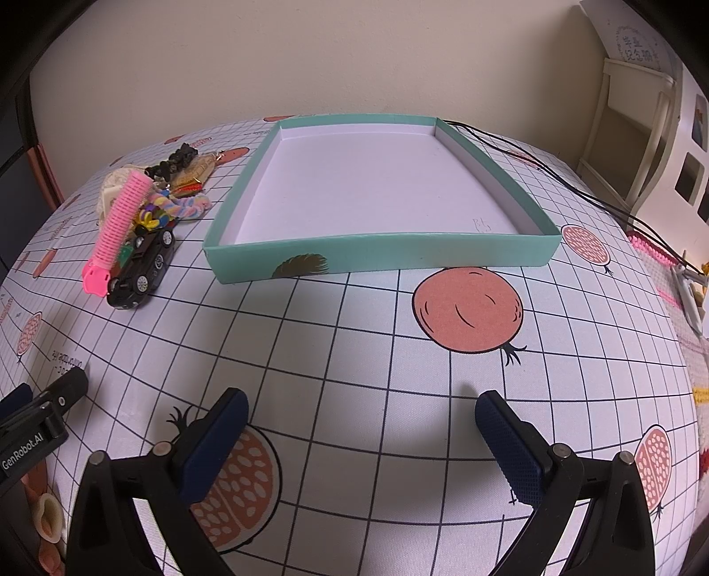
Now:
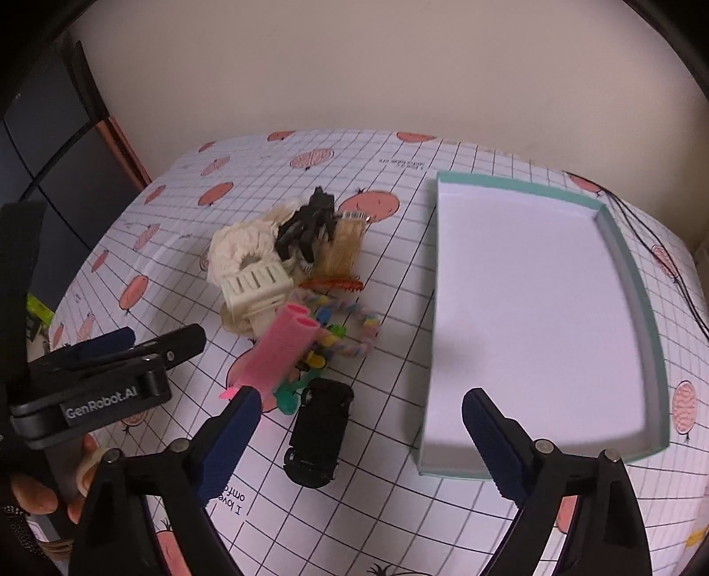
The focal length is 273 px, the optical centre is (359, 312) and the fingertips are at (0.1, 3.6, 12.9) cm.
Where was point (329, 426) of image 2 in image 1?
[146, 251]
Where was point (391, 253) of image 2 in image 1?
[233, 173]
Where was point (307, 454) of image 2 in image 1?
[125, 278]
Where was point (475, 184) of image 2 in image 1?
[313, 125]
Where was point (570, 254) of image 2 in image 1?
[401, 150]
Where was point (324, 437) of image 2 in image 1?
[139, 259]
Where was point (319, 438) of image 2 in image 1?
[135, 264]
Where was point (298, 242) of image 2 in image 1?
[161, 172]
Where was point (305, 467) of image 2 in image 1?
[123, 289]
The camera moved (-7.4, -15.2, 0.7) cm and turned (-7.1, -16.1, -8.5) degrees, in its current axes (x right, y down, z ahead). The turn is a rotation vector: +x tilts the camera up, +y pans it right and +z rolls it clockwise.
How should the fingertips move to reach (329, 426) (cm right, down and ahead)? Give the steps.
Match in image 1: (146, 251)
Lens distortion: too large to triangulate
Depth ≈ 16.2 cm
Right of the camera ≈ -1.9 cm
Down from the camera ≈ 7.2 cm
From the fingertips = (right, down, depth) - fingertips = (-1.9, 7.2, 16.2) - (0.1, 3.6, 12.9) = (-2.0, 3.6, 3.3) cm
Would closing now pinch that exact spot? no
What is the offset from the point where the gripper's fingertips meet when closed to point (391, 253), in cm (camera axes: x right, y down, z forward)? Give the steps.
Match in image 1: (233, 173)
Lens distortion: too large to triangulate
Depth ≈ 25.9 cm
Right of the camera = (x - centre x) × depth / focal length = (391 - 359) × 25.9 / 273 = 3.0 cm
Down from the camera = (y - centre y) × depth / focal length = (253 - 312) × 25.9 / 273 = -5.6 cm
From the fingertips = (right, down, depth) - fingertips = (3.0, -5.6, 25.9) - (0.1, 3.6, 12.9) = (2.9, -9.2, 13.0) cm
Would closing now pinch that exact spot? no
